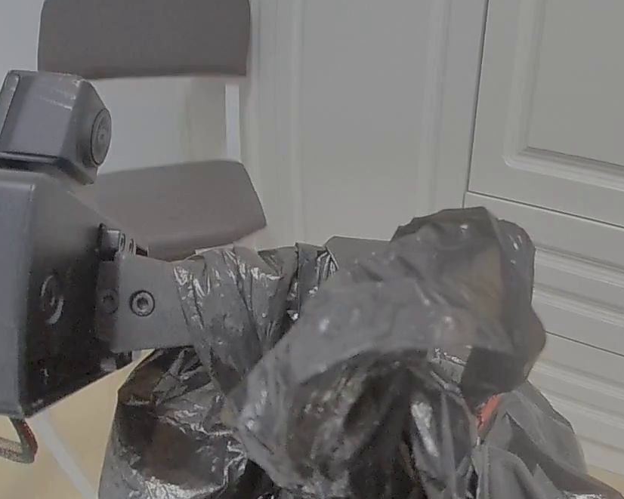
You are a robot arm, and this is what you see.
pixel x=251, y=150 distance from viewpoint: 0.834 meters
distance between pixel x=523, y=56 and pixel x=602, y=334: 0.388 meters
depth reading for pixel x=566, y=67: 0.360 meters
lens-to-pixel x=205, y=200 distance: 0.540 meters
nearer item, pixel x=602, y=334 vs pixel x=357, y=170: Pixel x=602, y=334
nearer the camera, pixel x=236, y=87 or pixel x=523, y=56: Pixel x=523, y=56
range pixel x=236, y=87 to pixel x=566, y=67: 0.602 meters
